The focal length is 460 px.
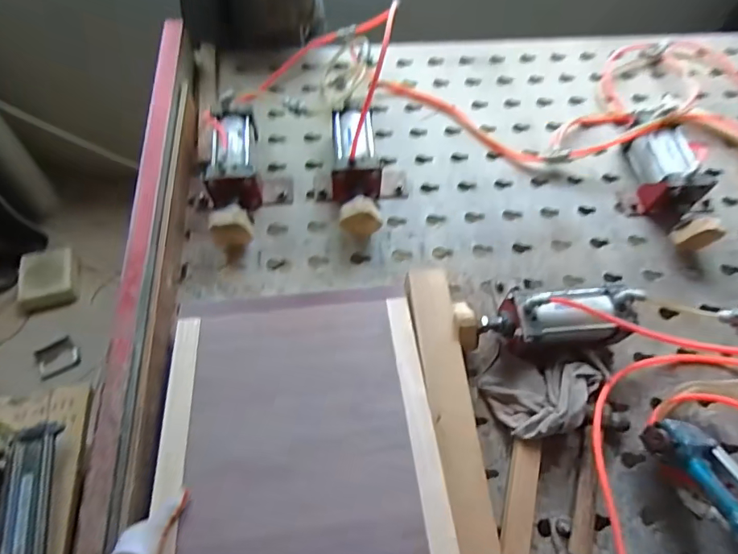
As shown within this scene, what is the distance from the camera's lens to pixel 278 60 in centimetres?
127.2

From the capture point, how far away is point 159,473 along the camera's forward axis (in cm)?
64.6

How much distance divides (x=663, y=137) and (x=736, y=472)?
2.284 feet

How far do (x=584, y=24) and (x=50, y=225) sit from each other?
2.655m

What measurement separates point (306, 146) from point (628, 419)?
88.3cm

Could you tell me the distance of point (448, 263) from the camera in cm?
97.2

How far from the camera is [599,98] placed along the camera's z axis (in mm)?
1208

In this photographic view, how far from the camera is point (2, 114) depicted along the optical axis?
1.608 meters

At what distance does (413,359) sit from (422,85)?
78.0 centimetres

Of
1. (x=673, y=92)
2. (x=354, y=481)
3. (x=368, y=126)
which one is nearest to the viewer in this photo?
(x=354, y=481)

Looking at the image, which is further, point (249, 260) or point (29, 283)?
point (29, 283)

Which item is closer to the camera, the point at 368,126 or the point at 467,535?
the point at 467,535

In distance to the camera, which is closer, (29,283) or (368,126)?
(368,126)

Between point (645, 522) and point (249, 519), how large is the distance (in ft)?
2.102

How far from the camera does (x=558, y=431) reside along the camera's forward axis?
77.5 centimetres

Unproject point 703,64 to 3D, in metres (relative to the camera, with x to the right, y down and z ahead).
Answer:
(0.942, -0.599, 1.292)

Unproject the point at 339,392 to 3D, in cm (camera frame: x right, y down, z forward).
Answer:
(-4.7, 18.0, 71.7)

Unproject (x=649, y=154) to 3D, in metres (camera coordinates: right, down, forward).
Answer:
(0.631, -0.277, 1.034)

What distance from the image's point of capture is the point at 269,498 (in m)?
0.643

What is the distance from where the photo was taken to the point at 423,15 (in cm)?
238.3

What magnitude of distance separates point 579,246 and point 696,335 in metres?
0.284

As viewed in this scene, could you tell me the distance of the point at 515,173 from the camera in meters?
1.093

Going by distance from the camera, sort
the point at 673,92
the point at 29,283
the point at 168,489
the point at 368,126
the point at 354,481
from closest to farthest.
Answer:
the point at 168,489 < the point at 354,481 < the point at 368,126 < the point at 673,92 < the point at 29,283
